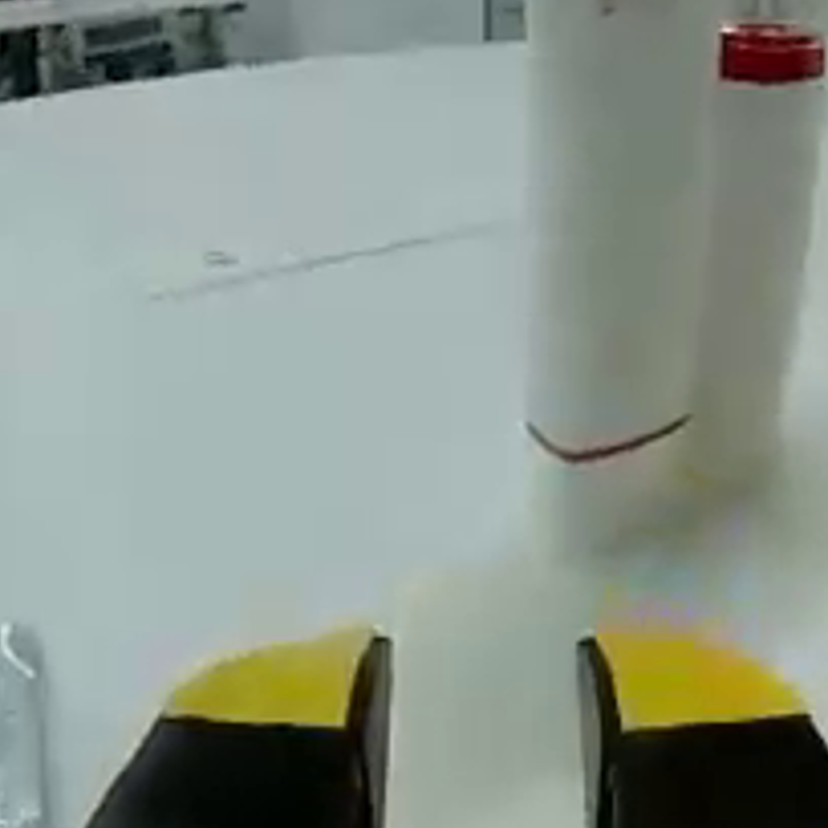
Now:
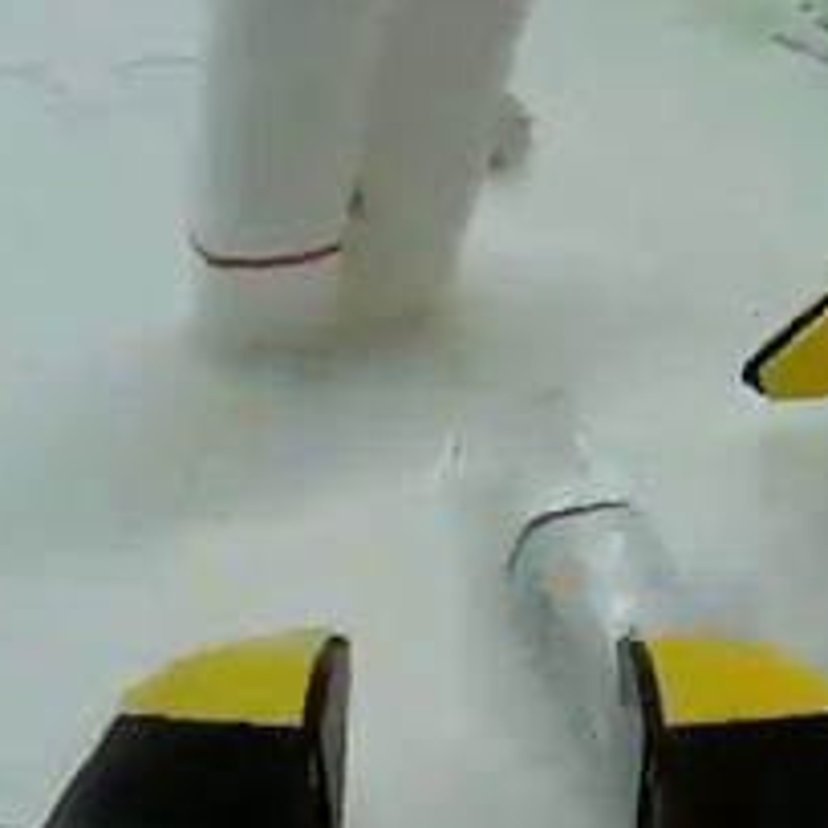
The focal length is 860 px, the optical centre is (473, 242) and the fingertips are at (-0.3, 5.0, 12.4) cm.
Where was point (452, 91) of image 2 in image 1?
[769, 231]
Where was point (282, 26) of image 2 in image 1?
[618, 197]
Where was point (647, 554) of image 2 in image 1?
out of view
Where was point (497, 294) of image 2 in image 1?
[817, 428]
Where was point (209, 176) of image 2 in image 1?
[549, 363]
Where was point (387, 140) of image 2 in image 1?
[719, 294]
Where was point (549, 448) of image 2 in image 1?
out of view
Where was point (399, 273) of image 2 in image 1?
[732, 429]
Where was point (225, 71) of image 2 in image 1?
[558, 249]
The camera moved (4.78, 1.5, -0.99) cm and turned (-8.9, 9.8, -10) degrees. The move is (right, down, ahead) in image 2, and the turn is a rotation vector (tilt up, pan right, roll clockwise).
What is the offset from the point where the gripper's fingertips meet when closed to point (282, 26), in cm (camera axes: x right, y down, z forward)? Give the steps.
Same point in image 1: (618, 197)
Lens distortion: small
Without the rotation = (618, 197) rotated by (8.9, -9.8, 10) degrees = (489, 76)
Parallax in x = 489 - 282 = 207 px
Pixels from centre = 489 - 473 = 16 px
Depth = (focal length × move right - pixels from centre × move ahead) / parallax = (860 × 4.78 - 16 × (-0.99)) / 207 = (4110.8 - (-15.84)) / 207 = 4126.64 / 207 = 19.9 cm
Right of the camera ≈ -4.6 cm
Down from the camera ≈ -5.2 cm
Offset = (right, down, depth) - fingertips = (-4.6, -5.2, 19.9) - (-0.3, 5.0, 12.4) = (-4.3, -10.2, 7.5) cm
Between the fingers? no
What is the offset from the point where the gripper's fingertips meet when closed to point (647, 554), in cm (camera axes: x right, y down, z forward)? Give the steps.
Same point in image 1: out of view, so can't triangulate
Estimated depth ≈ 16.9 cm
Right of the camera ≈ 3.6 cm
Down from the camera ≈ 6.5 cm
Offset = (right, down, depth) - fingertips = (3.6, 6.5, 16.9) - (-0.3, 5.0, 12.4) = (3.9, 1.5, 4.5) cm
Between the fingers? no
